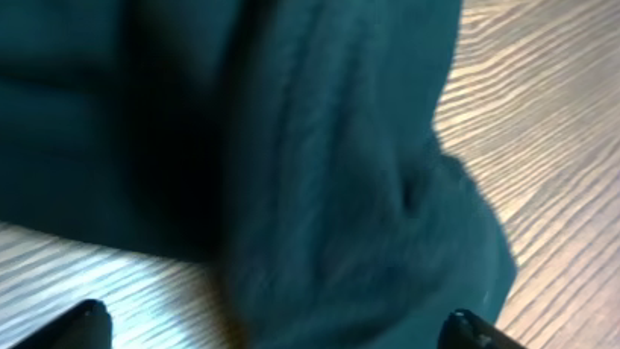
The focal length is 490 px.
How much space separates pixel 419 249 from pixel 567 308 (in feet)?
0.411

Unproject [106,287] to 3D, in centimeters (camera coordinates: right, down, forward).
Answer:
(-6.2, 3.5, 14.8)

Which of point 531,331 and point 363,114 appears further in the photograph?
point 531,331

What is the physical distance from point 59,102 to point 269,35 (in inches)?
2.73

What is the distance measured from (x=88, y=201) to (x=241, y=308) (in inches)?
2.48

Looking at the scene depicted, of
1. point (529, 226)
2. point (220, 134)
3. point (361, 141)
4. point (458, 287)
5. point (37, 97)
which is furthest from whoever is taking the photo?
point (529, 226)

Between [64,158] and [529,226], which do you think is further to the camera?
[529,226]

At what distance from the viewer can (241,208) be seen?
16.5cm

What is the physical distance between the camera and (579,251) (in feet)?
0.911

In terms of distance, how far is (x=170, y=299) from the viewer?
0.159m

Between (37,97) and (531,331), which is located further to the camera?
(531,331)

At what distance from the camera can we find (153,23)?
151mm

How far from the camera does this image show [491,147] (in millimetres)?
238

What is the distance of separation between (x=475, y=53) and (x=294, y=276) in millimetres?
134

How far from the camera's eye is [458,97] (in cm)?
22.5

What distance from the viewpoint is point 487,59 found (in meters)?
0.234

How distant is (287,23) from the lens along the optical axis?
0.167 m

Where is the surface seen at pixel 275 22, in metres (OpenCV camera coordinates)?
(-0.012, -0.052, 0.165)

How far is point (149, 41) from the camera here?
0.151 meters

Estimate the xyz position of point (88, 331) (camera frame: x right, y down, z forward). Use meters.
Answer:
(-0.038, 0.027, 0.084)

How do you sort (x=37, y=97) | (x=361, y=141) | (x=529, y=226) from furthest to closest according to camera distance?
(x=529, y=226) > (x=361, y=141) > (x=37, y=97)

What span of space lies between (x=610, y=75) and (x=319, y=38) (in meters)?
0.205

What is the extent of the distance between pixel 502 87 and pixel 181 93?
159mm
